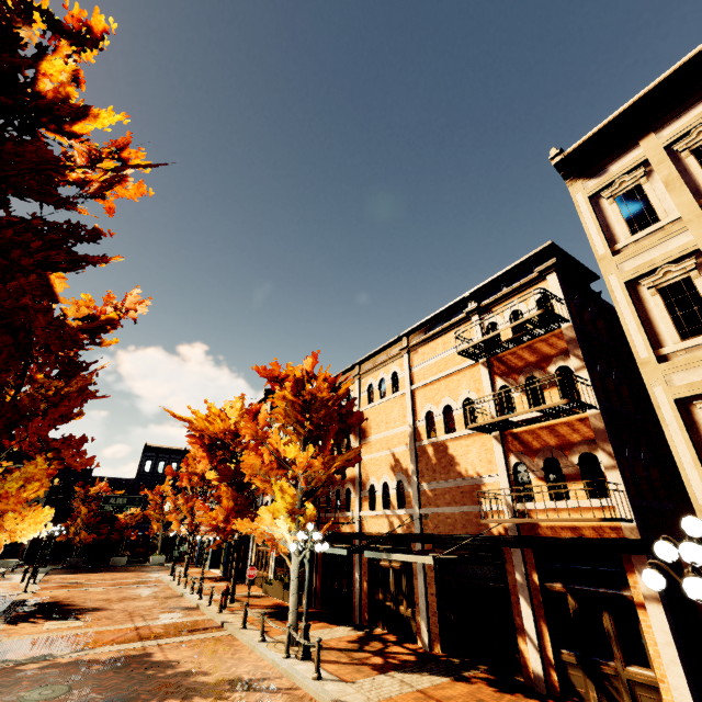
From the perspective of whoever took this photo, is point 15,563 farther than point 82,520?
No

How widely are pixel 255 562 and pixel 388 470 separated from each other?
616 inches

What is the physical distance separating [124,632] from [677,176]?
75.0 ft

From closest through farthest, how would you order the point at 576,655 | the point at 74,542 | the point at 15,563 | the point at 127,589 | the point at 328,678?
the point at 576,655, the point at 328,678, the point at 127,589, the point at 15,563, the point at 74,542

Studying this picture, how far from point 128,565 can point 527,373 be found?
43.1 metres

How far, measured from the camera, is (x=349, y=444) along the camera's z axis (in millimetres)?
19125

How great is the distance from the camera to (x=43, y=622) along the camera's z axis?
48.9 ft

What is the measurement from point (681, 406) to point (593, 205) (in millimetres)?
5876

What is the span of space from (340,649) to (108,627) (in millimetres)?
9907

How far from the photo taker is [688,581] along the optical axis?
3.89 m

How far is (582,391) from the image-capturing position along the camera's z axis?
9094 mm

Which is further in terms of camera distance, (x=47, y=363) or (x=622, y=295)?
(x=47, y=363)

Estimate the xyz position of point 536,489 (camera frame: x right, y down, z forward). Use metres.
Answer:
(5.35, 3.99, 10.09)

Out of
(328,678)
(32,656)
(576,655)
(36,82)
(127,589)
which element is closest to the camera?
(36,82)

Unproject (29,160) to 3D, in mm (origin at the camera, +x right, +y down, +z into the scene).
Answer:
(-3801, -2247, 4145)

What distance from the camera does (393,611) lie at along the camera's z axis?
13.5 metres

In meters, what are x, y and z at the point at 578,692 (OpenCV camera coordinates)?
(5.38, 8.08, 8.30)

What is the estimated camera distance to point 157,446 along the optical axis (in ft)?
159

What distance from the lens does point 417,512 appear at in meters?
13.4

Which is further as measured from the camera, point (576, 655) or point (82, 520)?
point (82, 520)

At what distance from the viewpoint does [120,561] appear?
35.8 metres

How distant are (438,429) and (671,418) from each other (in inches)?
297

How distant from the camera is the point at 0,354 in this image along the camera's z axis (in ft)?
14.6
